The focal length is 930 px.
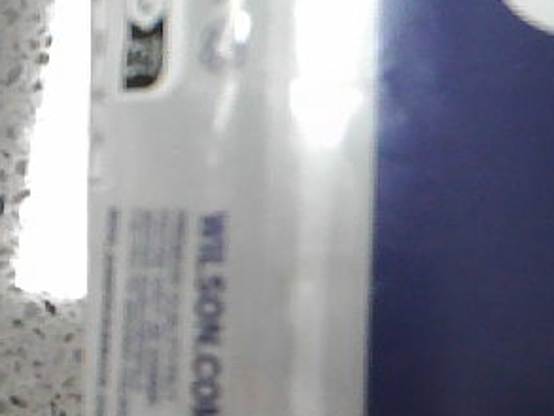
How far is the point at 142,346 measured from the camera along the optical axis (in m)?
0.08

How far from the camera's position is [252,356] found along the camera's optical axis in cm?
7.6

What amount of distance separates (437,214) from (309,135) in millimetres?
12

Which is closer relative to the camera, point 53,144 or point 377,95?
point 377,95

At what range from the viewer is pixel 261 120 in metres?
0.08

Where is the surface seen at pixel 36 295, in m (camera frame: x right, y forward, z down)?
(-0.038, 0.153, 0.014)

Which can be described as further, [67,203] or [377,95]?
[67,203]

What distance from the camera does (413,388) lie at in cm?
7.4

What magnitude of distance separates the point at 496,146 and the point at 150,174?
29mm

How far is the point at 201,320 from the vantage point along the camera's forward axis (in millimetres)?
77

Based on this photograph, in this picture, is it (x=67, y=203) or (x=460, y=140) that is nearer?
(x=460, y=140)

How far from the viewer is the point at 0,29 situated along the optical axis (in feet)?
0.50

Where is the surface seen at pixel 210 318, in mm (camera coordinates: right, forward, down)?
(-5, 77, 9)

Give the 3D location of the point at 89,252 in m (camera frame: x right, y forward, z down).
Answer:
(-0.017, 0.089, 0.004)

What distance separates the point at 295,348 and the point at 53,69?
9.2 cm

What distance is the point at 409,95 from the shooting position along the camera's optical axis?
75 mm

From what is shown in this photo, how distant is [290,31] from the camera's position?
0.08 meters

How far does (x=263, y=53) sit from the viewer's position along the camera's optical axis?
0.251ft
